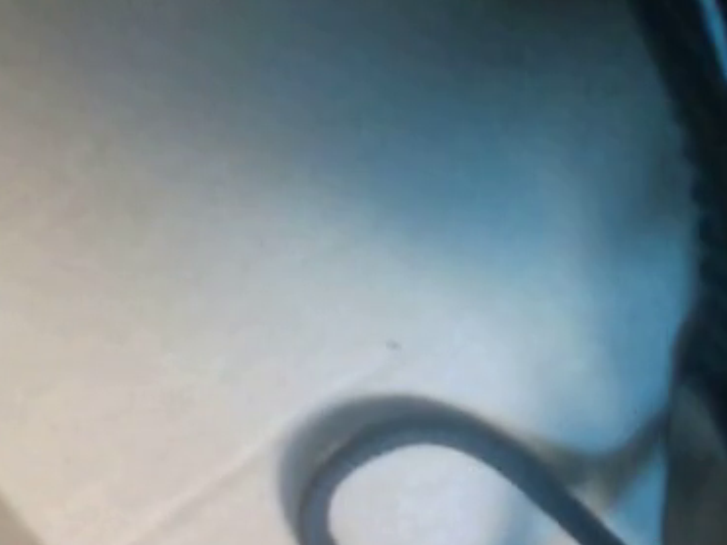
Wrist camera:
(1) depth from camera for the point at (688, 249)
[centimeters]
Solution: around 14 cm
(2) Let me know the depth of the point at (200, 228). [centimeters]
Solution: around 14 cm
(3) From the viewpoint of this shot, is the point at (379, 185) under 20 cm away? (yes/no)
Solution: yes
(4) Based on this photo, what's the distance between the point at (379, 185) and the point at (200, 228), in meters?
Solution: around 0.02 m
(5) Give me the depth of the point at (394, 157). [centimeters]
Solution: around 14 cm
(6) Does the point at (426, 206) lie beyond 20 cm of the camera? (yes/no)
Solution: no
